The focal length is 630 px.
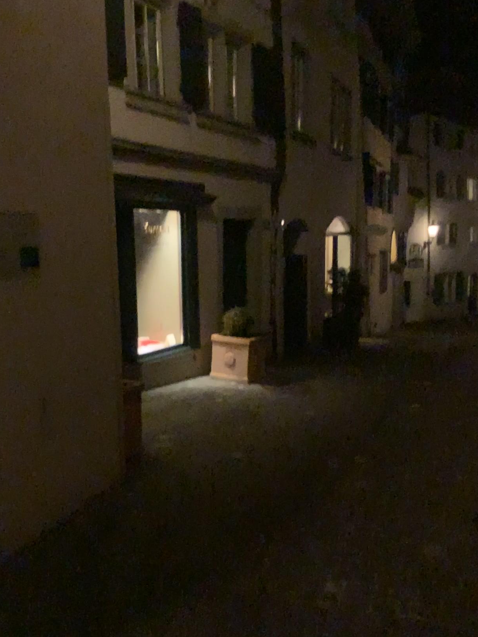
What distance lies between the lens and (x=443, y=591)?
3.00 meters

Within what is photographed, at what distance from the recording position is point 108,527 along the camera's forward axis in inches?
143

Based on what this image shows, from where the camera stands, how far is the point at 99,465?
13.2 feet

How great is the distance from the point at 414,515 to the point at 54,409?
2.26 m

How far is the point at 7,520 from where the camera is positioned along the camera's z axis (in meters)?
3.12

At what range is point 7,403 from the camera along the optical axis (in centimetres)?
308

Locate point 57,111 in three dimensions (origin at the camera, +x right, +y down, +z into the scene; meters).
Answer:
(-1.00, -1.15, 3.46)

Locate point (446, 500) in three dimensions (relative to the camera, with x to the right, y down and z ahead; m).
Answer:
(1.35, 1.19, 4.15)

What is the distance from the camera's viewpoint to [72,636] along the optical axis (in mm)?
2595

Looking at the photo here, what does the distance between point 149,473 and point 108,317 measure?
131cm

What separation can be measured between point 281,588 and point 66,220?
2.26 meters

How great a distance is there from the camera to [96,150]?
12.7ft

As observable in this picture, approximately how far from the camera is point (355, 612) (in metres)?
2.84

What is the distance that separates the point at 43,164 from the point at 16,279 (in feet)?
2.16

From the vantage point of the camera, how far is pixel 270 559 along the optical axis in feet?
11.0

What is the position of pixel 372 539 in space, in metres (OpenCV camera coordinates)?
(0.76, 1.24, 3.59)
